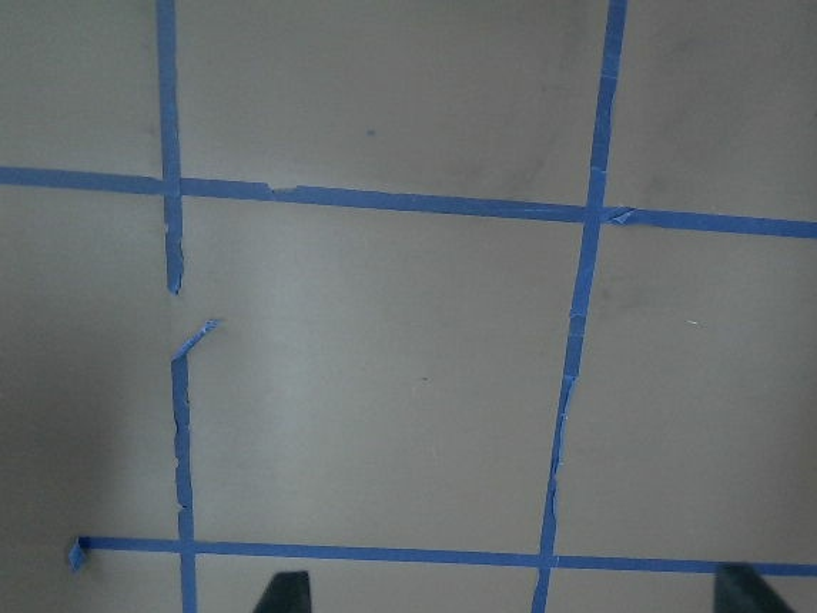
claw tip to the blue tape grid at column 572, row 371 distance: 27 centimeters
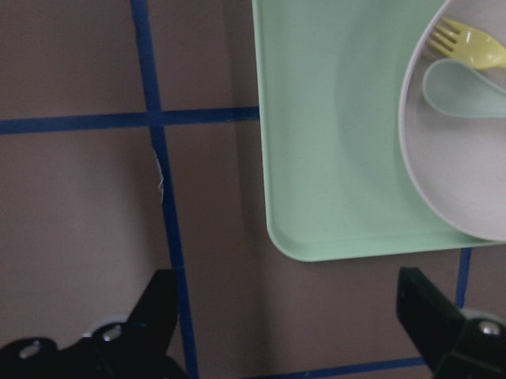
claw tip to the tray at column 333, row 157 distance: 14 centimeters
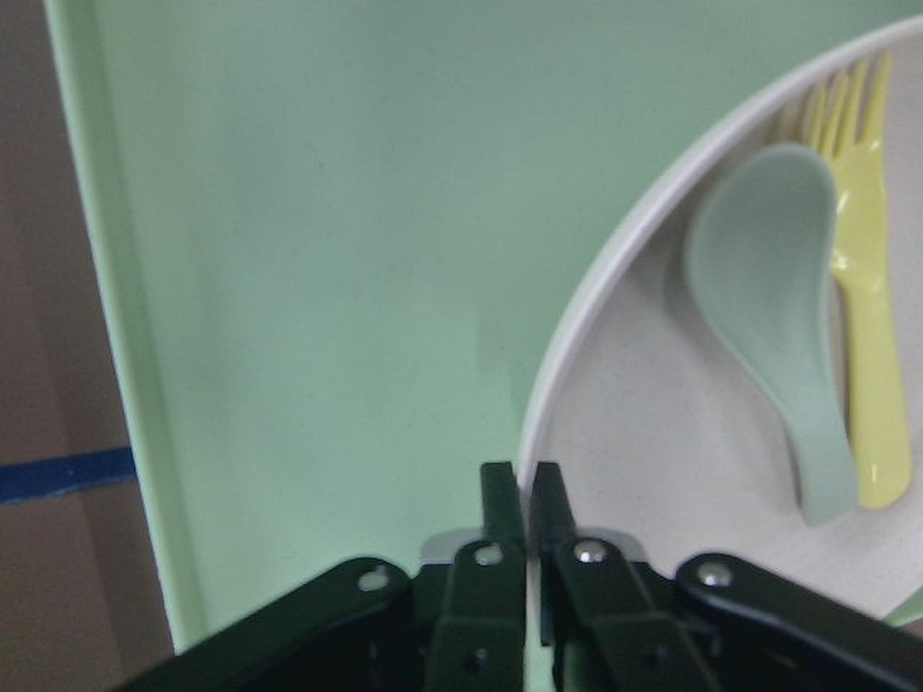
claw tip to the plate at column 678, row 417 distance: 5 centimeters
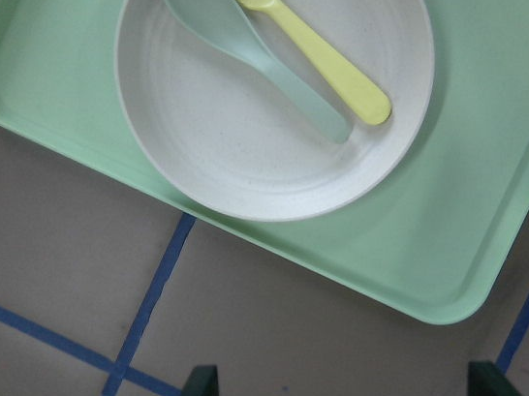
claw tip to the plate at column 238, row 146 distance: 19 centimeters
